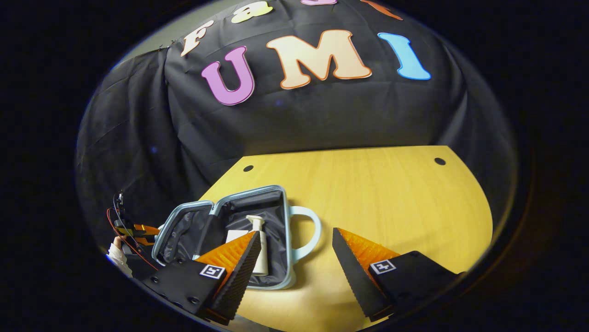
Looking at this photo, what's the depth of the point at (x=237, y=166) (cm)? approximately 79.5 centimeters
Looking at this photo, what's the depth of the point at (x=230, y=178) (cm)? approximately 69.3 centimeters
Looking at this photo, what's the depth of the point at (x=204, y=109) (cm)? approximately 66.9 centimeters
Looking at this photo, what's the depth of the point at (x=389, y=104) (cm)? approximately 47.5 centimeters
